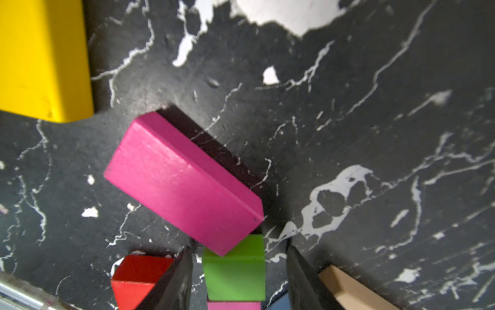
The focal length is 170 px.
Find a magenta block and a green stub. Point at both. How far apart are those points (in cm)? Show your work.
Magenta block: pixel (184, 182), depth ≈ 6.6 cm
Green stub: pixel (234, 271), depth ≈ 8.4 cm
Gap in the image plane ≈ 4.6 cm
Depth gap = 8.4 − 6.6 = 1.8 cm
Total distance = √(gap in the image plane² + depth gap²) = √(4.6² + 1.8²) = 4.9 cm
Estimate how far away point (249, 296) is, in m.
0.091
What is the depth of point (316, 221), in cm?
8.9
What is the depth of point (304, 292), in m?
0.071
